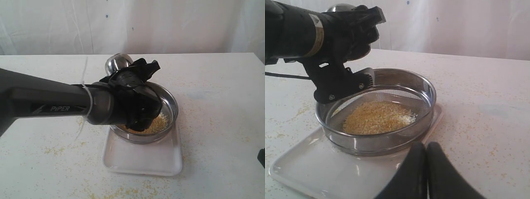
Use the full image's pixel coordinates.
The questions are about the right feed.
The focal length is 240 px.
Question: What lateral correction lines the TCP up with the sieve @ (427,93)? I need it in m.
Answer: Right 0.015 m.

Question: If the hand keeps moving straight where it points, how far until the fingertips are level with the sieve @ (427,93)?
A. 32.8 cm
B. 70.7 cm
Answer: A

